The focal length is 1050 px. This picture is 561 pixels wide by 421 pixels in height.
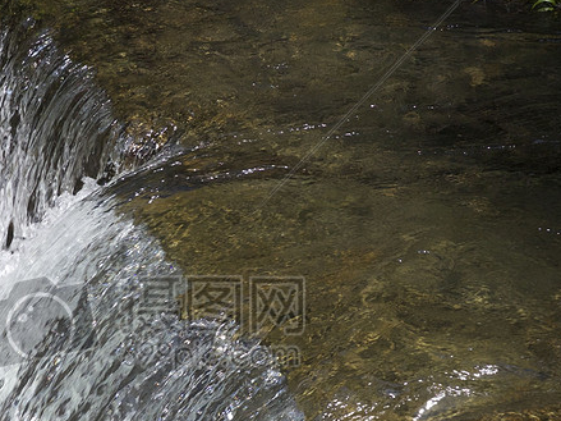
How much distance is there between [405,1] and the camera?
5.43 meters

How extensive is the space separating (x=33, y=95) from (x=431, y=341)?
2573mm

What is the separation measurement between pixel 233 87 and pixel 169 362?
1.64 meters

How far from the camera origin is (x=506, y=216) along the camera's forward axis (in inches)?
136

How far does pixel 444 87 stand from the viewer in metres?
4.45

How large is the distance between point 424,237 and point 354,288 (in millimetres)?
384

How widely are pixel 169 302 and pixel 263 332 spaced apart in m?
0.36

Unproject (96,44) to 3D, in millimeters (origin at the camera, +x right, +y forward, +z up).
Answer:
(-826, 4728, 742)

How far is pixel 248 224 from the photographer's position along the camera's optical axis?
338 centimetres

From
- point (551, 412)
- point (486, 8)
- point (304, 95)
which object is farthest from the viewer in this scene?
point (486, 8)

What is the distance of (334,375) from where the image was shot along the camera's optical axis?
8.81ft

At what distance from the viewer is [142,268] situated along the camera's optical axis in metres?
3.30

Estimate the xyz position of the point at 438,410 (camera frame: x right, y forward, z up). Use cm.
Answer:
(37, 251, -47)

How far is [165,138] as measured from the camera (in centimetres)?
404

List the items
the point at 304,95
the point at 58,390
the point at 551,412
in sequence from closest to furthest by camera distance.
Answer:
the point at 551,412 < the point at 58,390 < the point at 304,95

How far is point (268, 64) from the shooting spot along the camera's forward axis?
15.0ft

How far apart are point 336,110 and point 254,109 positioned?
317 millimetres

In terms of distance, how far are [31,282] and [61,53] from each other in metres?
1.33

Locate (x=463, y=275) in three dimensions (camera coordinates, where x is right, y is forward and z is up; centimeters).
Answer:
(51, 307, -19)

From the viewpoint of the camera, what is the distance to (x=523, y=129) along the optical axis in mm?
4109

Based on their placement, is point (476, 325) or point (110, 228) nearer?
point (476, 325)

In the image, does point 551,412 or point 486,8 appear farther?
point 486,8

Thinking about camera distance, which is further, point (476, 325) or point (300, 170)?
point (300, 170)
